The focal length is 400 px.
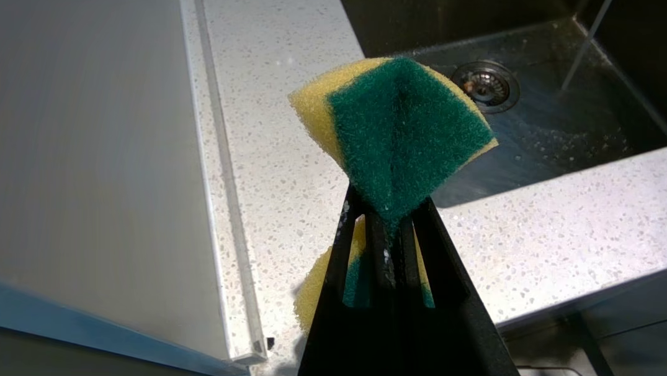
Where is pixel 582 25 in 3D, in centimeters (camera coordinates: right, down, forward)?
(47.0, -30.5, 75.3)

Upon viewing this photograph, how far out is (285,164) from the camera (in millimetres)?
371

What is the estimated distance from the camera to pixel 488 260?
0.313 meters

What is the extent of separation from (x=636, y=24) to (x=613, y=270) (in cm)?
57.2

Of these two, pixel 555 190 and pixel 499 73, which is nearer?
pixel 555 190

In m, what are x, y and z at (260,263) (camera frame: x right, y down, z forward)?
(-0.058, 0.061, 0.324)

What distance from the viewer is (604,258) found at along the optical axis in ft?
1.010

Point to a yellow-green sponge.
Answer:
(398, 138)

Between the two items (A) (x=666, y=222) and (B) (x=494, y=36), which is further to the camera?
(B) (x=494, y=36)

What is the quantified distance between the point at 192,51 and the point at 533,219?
343mm

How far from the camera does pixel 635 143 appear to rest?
2.062ft

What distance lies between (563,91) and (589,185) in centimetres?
42.9

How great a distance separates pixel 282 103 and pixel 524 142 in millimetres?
426

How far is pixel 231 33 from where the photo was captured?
0.466 m

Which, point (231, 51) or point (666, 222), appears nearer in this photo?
point (666, 222)

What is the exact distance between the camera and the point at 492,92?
69.2 cm

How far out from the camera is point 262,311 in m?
0.306

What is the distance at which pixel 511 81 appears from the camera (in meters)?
0.702
